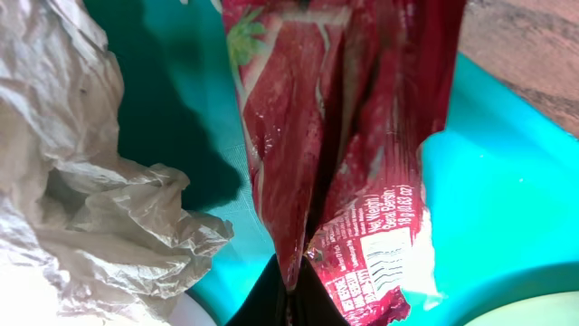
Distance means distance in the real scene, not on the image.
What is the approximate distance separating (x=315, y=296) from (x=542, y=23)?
8.0 cm

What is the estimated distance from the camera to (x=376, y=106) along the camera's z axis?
0.214ft

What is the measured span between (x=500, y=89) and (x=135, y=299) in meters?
0.109

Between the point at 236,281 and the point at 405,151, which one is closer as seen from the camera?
the point at 405,151

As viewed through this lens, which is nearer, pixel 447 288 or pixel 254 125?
pixel 254 125

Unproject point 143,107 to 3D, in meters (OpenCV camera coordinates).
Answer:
(-0.041, -0.016, 0.080)

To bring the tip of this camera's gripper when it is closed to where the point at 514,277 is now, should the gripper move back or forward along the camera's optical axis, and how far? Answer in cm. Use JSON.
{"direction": "forward", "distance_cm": 2.3}

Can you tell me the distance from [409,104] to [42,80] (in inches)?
2.83

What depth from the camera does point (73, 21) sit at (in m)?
0.052

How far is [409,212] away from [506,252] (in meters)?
0.059

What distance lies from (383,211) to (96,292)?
75 mm

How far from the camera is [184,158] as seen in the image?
0.090m

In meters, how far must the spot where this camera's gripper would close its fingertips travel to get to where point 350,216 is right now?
0.031

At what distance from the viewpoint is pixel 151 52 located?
7.2 centimetres

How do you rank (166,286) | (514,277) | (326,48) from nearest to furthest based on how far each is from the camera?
(326,48)
(166,286)
(514,277)

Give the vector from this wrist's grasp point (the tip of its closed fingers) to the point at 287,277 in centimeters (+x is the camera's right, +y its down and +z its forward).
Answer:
(0.0, -0.5, -2.1)

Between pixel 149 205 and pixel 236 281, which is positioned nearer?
pixel 149 205

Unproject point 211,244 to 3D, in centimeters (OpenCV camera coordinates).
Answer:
(-2.3, 2.3, 8.4)

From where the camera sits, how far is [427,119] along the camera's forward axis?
70 millimetres

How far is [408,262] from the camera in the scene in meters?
0.097

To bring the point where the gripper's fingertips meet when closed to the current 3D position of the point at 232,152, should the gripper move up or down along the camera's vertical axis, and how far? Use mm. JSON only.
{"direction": "up", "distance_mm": 37}

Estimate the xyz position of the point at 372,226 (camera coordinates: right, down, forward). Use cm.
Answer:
(2.3, 1.7, 8.2)

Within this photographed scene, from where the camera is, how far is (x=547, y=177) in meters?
0.089

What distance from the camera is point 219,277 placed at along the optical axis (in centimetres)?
12.6

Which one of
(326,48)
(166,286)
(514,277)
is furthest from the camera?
(514,277)

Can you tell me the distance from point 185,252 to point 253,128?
1.58 inches

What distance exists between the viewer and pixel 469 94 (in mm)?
72
